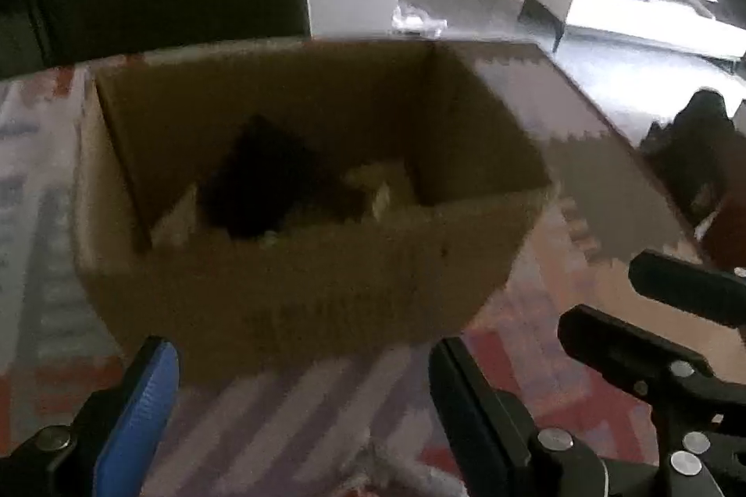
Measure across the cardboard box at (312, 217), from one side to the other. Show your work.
Real size ≈ 19.9 cm
Edge pixels: (288, 42), (331, 356)
Apparent size = √((331 - 288)² + (356 - 42)²) = 317 px
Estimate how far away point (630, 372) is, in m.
0.107
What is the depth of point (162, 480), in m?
0.260
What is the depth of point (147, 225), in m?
0.366
